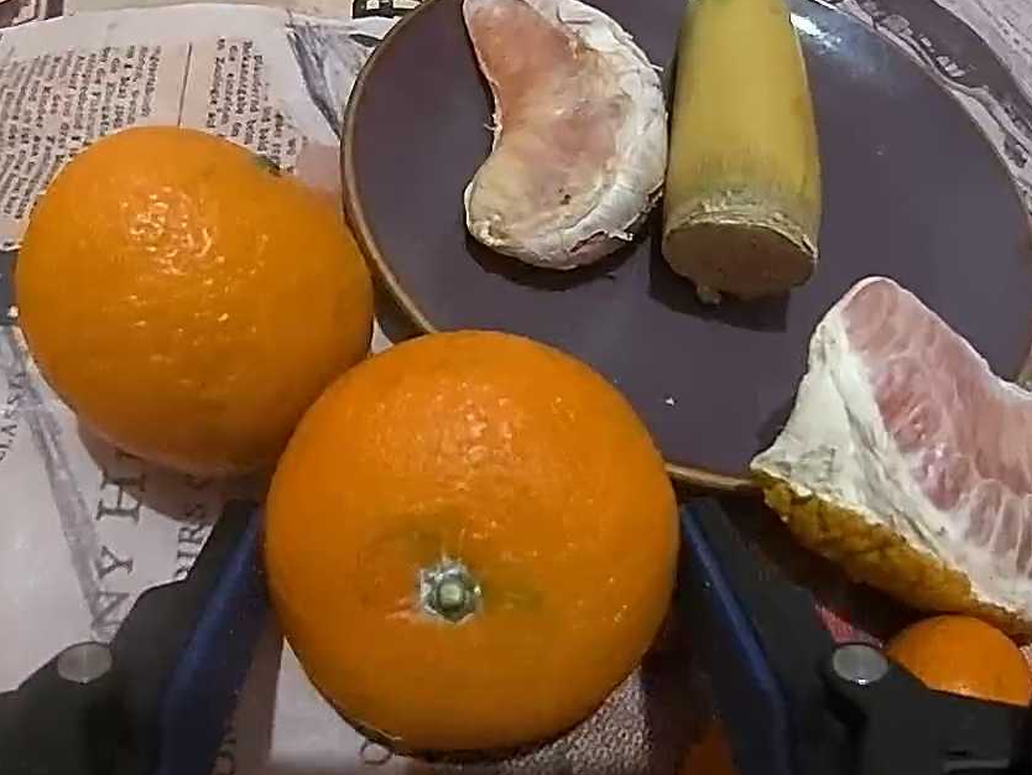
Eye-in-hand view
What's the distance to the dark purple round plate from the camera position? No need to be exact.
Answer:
0.19 m
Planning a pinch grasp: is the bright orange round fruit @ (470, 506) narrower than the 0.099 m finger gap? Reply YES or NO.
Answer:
YES
